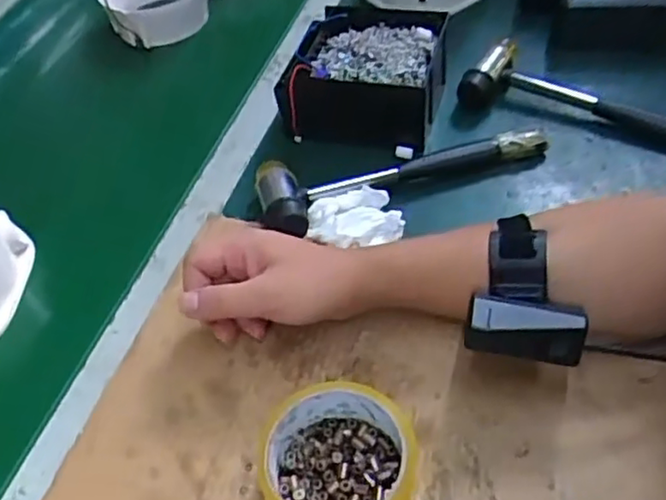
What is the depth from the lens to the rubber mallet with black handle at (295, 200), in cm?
56.0
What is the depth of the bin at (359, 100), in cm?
61.7
